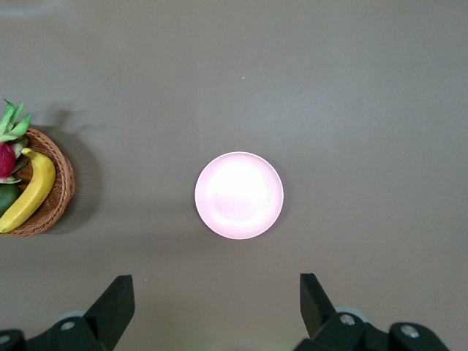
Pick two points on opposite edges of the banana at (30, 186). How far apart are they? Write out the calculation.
Real size ≈ 16.2 cm
Edges: (18, 226), (41, 154)
Size in pixels = √((41 − 18)² + (226 − 154)²) = 76 px
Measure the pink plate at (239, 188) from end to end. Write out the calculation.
Real size ≈ 19.7 cm
Edges: (195, 195), (283, 195)
Size in pixels = 283 − 195 = 88 px
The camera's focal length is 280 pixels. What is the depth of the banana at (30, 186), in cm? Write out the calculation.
Depth = focal length × real size ÷ size in pixels = 280 × 16.2 ÷ 76 = 59.7 cm
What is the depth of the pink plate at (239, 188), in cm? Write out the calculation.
Depth = focal length × real size ÷ size in pixels = 280 × 19.7 ÷ 88 = 62.7 cm
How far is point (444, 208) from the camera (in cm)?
64.2
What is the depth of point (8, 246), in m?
0.683
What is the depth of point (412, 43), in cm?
61.5
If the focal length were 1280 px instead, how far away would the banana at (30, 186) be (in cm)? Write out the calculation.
Depth = focal length × real size ÷ size in pixels = 1280 × 16.2 ÷ 76 = 272.8 cm
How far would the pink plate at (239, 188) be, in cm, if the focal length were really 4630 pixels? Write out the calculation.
Depth = focal length × real size ÷ size in pixels = 4630 × 19.7 ÷ 88 = 1036.5 cm
